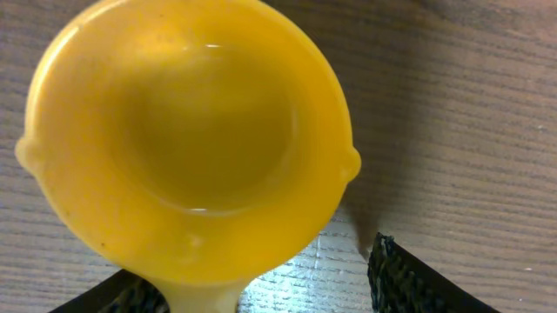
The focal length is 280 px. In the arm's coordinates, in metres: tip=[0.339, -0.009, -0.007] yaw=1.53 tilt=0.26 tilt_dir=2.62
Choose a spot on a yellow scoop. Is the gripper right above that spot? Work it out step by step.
Yellow scoop: pixel (188, 155)
Spot straight below the gripper: (276, 248)
Offset right in the picture ≈ -0.028 m
Offset up in the picture ≈ 0.035 m
Picture right, in the arm's axes = (cos(yaw), sin(yaw)) = (cos(1.53), sin(1.53)) = (0.041, 0.999)
Picture up, in the arm's axes = (-sin(yaw), cos(yaw)) = (-0.999, 0.041)
Move = offset right · picture right + offset up · picture up = -0.028 · (0.041, 0.999) + 0.035 · (-0.999, 0.041) = (-0.036, -0.027) m
Goal = tip + move = (0.339, -0.009) + (-0.036, -0.027) = (0.303, -0.036) m
Distance to move = √((-0.036)² + (-0.027)²) = 0.045 m
Lined up (within 0.02 m)? 0.045 ≥ 0.02, so no
